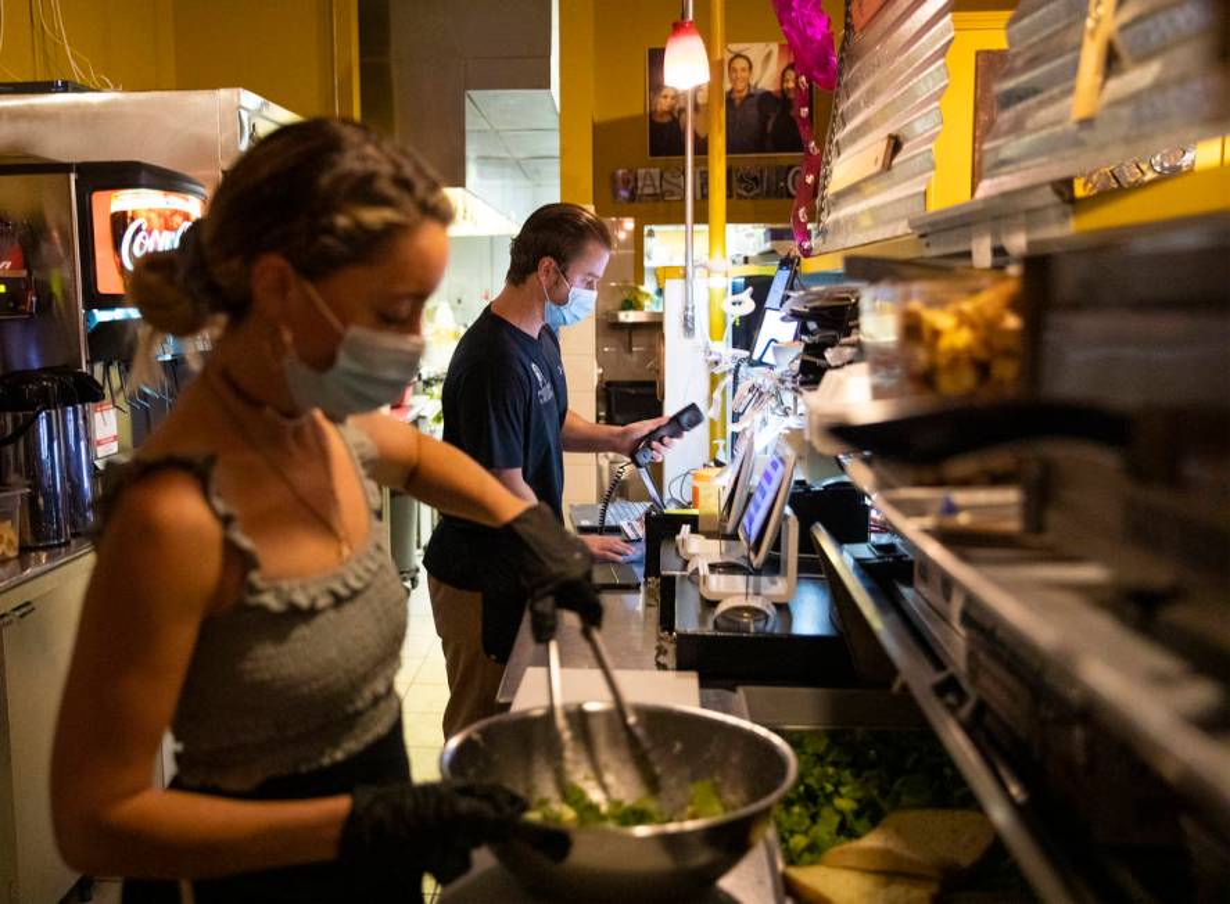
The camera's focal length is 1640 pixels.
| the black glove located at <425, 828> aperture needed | 0.1 m |
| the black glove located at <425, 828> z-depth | 1.6 m |
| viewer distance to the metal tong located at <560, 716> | 1.8 m |
